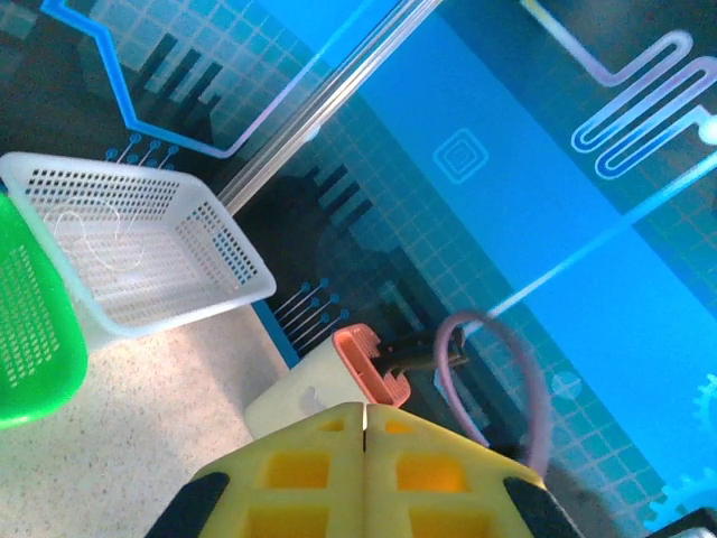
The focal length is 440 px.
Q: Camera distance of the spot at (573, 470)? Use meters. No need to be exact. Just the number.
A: 0.67
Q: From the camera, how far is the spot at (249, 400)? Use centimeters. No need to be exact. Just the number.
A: 68
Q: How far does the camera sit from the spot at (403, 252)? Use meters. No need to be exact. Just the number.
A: 0.79
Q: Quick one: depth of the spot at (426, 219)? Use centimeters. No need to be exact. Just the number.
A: 77
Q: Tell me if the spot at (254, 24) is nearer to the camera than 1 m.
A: Yep
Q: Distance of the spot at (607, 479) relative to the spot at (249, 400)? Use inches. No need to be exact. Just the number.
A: 22
